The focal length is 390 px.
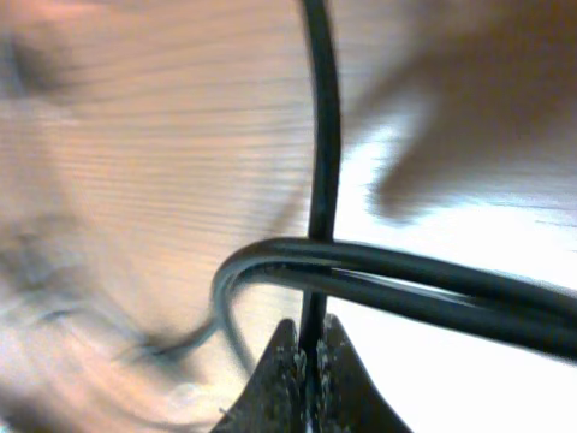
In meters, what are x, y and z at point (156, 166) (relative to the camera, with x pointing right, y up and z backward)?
(-0.044, 0.017, -0.131)

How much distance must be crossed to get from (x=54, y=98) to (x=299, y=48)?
9.5 centimetres

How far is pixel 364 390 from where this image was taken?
0.203ft

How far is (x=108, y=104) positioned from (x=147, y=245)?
5.6 cm

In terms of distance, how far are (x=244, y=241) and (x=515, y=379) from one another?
3.56 inches

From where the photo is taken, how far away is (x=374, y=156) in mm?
95

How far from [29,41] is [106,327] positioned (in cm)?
14.3

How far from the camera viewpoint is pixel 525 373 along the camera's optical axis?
0.106m

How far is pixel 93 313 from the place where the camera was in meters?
0.207

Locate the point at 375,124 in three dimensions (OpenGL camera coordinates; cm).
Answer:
(2.0, 2.2, -9.1)

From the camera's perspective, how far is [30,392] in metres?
0.340

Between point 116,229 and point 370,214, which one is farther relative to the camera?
point 116,229

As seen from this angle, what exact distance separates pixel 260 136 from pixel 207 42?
0.089 feet

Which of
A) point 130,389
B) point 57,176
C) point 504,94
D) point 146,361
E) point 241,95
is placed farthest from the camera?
point 130,389

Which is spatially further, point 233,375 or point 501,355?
point 233,375

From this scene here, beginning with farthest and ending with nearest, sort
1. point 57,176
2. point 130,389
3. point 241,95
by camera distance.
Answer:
point 130,389, point 57,176, point 241,95

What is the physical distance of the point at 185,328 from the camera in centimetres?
17.4

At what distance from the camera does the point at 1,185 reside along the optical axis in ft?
0.598

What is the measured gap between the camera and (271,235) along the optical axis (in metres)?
0.123

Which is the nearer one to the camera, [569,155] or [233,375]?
[569,155]

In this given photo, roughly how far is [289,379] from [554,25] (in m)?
0.077

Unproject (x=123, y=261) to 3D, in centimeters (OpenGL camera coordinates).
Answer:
(-7.1, -1.9, -16.9)

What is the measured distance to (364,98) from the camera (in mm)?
89
